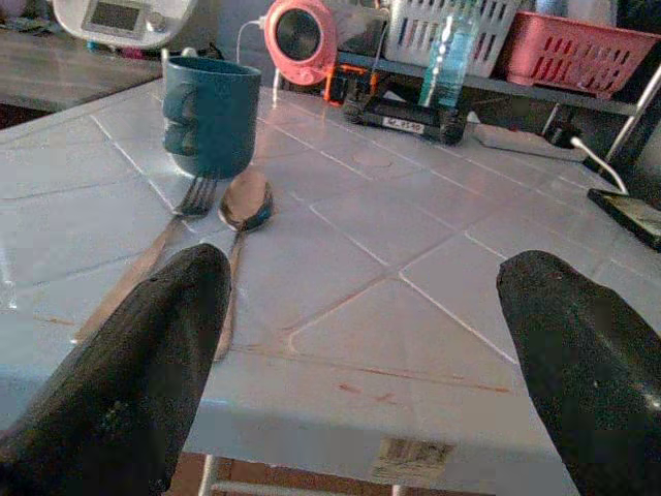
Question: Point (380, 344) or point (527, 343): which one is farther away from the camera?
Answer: Point (380, 344).

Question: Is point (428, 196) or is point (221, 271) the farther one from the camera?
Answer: Point (428, 196).

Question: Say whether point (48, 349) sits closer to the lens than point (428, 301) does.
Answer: Yep.

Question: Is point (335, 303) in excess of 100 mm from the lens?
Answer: Yep.

